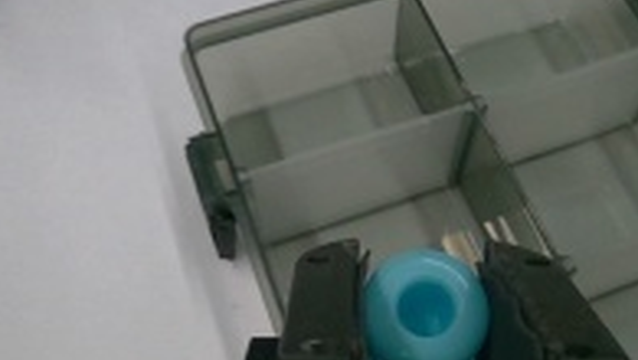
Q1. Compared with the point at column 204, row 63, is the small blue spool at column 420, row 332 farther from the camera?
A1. no

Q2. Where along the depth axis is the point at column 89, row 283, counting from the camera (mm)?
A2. 207

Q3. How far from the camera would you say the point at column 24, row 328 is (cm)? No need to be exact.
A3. 20

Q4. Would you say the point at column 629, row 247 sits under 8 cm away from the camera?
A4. no

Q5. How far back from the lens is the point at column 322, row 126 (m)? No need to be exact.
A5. 0.23

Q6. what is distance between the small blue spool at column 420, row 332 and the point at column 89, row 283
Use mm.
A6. 145

